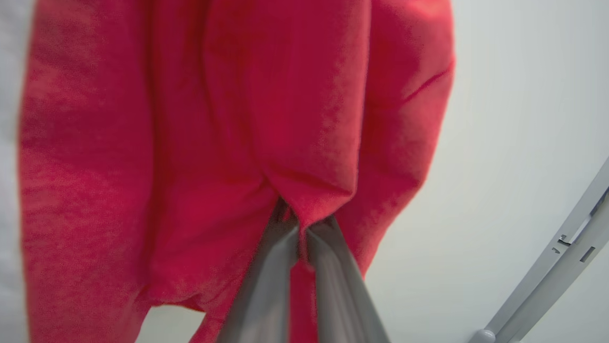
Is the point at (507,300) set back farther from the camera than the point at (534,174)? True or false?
true
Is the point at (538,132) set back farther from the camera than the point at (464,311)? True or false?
false
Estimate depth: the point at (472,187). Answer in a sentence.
Looking through the camera, the point at (472,187) is about 0.515 m away.
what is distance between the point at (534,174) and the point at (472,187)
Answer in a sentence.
In the real scene, the point at (534,174) and the point at (472,187) are separated by 0.103 m, point to point.
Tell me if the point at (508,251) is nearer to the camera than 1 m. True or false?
true
